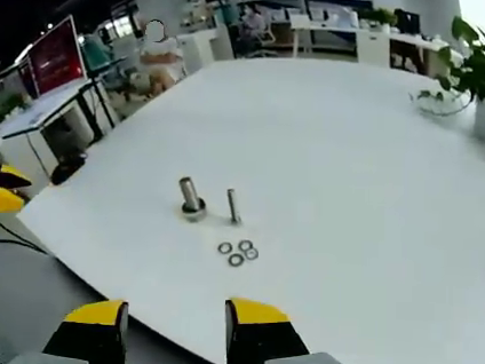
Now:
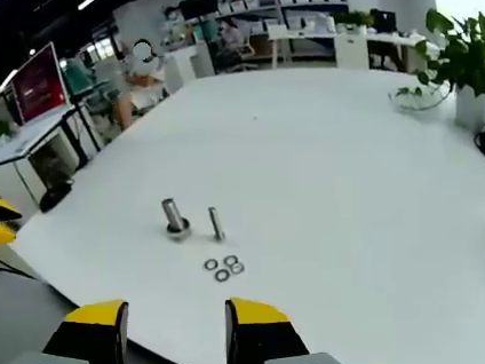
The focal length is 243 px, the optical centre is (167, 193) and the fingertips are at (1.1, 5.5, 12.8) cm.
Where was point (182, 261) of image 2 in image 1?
[195, 243]
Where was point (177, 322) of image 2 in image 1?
[185, 304]
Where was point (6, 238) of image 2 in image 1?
[15, 205]
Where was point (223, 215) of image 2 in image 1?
[240, 199]
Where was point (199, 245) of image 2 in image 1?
[214, 227]
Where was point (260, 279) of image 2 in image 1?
[272, 267]
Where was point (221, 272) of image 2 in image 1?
[235, 256]
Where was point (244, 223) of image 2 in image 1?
[260, 208]
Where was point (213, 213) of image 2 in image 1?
[231, 195]
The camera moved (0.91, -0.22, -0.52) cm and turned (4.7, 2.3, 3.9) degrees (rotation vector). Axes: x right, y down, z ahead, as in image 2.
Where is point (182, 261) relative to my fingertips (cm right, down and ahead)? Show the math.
Match in image 1: (195, 243)
Lens distortion: small
Without the rotation = (195, 243) rotated by (-4.7, -2.3, -3.9) degrees = (190, 262)
Parallax in x = 190 - 182 = 8 px, too small to triangulate
Estimated depth: about 32.9 cm
Right of the camera: about 2.1 cm
Down from the camera: about 9.4 cm
From the fingertips = (right, down, depth) - fingertips = (2.1, 9.4, 32.9) - (1.1, 5.5, 12.8) = (1.0, 3.9, 20.1) cm
Would closing now pinch that exact spot? no
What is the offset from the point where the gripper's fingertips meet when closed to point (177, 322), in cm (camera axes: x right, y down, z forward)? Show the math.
Match in image 1: (185, 304)
Lens distortion: too large to triangulate
Estimated depth: about 25.8 cm
Right of the camera: about 1.3 cm
Down from the camera: about 15.1 cm
From the fingertips = (right, down, depth) - fingertips = (1.3, 15.1, 25.8) - (1.1, 5.5, 12.8) = (0.2, 9.6, 13.0) cm
Would closing now pinch that exact spot? no
